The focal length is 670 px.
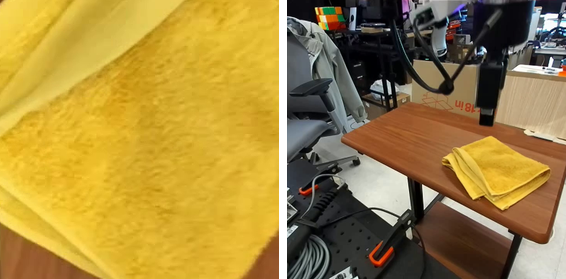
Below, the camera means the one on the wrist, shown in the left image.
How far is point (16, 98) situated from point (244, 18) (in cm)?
10.0

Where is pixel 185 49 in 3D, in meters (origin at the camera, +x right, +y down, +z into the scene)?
(0.018, -0.037, 0.283)

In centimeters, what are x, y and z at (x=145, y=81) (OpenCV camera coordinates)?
(0.2, -2.4, 28.4)

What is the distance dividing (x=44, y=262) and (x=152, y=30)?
12.6cm

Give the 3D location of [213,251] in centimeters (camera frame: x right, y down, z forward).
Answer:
(3.3, 5.1, 30.7)

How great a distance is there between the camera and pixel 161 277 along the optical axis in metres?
0.31

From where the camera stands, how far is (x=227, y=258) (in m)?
0.31

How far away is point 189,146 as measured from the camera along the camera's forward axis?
295 mm

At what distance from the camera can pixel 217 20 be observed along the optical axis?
28.2cm

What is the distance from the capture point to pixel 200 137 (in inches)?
11.60

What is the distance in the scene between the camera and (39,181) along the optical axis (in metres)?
0.29

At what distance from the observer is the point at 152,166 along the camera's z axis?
0.29m

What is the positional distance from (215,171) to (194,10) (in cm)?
7.1

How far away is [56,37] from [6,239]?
0.10m

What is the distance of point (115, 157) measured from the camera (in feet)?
0.95

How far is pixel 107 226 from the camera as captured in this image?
30.0 cm
